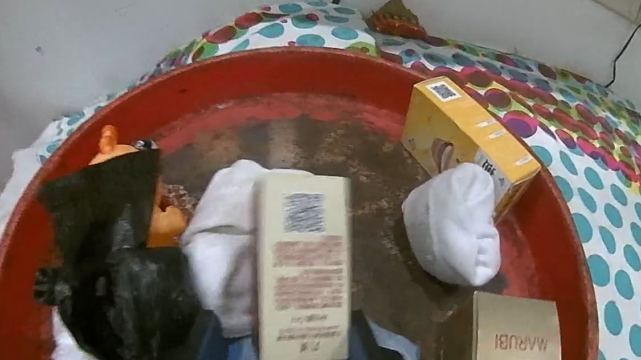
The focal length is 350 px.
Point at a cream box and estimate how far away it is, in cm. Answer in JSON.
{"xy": [303, 271], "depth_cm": 11.1}
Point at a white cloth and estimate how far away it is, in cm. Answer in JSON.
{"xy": [220, 237], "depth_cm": 13.6}
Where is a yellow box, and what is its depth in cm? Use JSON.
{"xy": [465, 135], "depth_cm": 16.4}
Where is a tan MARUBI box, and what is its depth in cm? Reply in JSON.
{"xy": [514, 345], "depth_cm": 11.0}
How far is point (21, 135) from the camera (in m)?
0.57
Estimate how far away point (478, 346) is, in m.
0.11
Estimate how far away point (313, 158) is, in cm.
22.4
